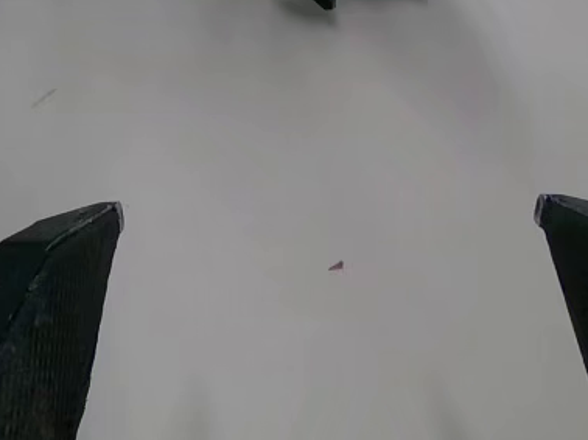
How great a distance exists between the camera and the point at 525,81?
0.33m

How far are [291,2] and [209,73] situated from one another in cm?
7.8

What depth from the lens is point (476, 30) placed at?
1.155 ft

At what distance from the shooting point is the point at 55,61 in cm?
28.5

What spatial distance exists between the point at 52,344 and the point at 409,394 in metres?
0.17

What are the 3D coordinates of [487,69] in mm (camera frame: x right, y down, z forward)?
(106, -83, 334)

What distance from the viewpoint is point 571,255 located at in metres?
0.10

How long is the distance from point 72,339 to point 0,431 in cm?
1.9

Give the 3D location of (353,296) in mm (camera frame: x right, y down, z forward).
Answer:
(23, 29, 238)

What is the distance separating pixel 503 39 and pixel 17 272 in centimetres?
33.9

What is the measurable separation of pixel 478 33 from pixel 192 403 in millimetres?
263

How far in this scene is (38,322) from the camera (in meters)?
0.07

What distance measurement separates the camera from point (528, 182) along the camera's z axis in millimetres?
287

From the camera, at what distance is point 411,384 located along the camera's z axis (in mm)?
222

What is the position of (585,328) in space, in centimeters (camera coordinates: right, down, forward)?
(4.2, 1.6, 9.1)

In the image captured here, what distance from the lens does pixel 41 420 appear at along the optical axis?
7.1 cm

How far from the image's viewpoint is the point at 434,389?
22.1 centimetres
